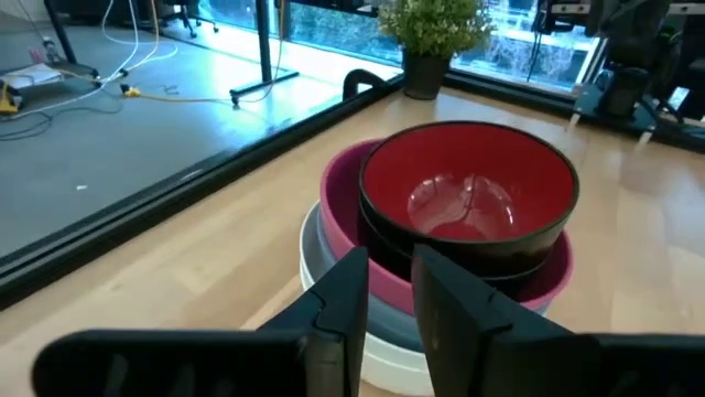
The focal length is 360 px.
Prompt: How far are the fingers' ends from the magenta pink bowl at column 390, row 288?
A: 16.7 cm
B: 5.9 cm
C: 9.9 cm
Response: B

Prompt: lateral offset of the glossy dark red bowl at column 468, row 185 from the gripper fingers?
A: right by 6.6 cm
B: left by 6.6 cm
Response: A

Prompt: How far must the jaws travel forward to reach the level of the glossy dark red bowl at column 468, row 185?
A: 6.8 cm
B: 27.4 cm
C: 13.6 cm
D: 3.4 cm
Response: C

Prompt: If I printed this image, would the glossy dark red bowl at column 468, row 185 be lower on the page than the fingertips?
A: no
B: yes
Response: A

